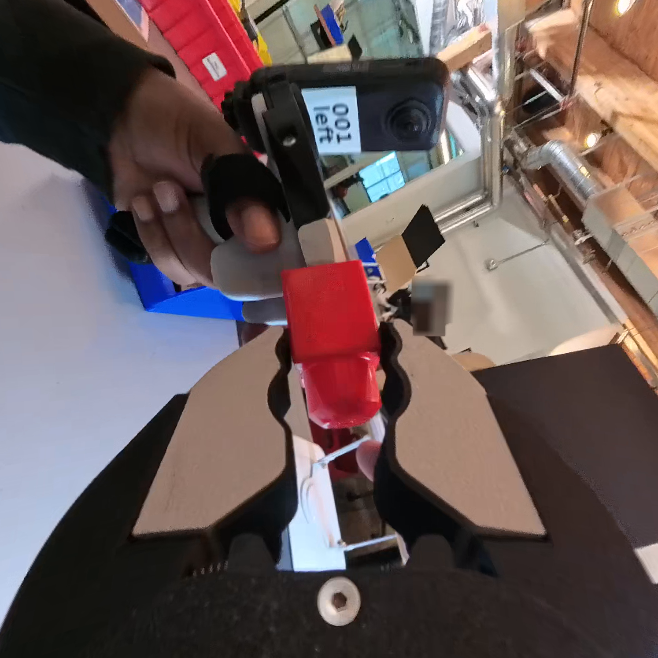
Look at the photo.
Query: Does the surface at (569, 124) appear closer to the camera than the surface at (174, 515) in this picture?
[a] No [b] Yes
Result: a
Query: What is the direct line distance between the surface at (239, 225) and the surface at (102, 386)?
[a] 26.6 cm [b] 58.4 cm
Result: a
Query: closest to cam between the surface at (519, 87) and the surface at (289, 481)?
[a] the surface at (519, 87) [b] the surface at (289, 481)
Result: b
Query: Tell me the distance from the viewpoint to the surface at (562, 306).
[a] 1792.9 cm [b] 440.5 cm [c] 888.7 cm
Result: b
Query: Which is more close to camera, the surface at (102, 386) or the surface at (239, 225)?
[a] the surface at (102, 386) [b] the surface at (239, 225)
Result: b
